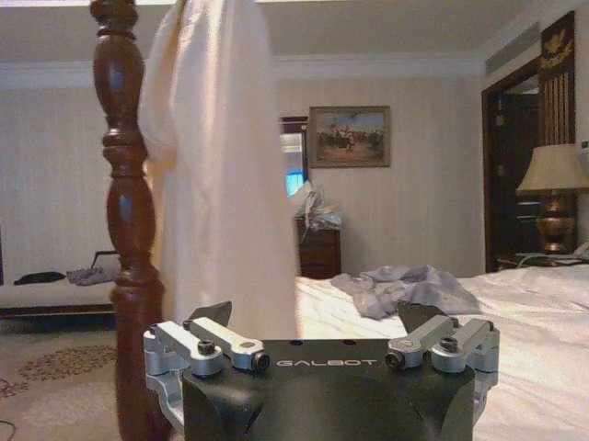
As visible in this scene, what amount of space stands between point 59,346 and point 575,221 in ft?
12.925

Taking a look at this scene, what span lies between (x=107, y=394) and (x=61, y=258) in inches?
86.10

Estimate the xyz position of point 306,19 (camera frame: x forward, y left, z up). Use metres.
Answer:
(2.928, -0.087, 1.671)

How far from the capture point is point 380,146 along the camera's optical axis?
3711 mm

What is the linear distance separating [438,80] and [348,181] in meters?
1.406

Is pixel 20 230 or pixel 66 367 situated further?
pixel 20 230

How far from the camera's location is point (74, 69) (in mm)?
3572

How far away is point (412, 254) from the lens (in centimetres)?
375.3

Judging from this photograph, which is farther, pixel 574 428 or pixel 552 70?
pixel 552 70

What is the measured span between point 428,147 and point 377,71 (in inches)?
36.95

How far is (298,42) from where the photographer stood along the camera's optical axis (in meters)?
3.319

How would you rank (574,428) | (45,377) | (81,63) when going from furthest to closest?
1. (81,63)
2. (45,377)
3. (574,428)

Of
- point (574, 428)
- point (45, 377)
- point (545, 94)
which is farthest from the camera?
point (545, 94)

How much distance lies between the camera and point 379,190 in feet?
12.228

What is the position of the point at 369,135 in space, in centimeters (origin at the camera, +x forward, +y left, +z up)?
(370.3, -74.9, 91.6)

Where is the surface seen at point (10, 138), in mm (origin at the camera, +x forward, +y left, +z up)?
(3578, 2846, 865)

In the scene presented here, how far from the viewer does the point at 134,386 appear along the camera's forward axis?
1.971 feet

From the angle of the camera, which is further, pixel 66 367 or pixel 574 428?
pixel 66 367

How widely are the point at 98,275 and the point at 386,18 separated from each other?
3.382m

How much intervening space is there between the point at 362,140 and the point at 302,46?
1.067 metres

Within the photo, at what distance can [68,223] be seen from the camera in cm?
361.9

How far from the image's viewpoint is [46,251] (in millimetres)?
3615

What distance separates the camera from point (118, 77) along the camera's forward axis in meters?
0.593
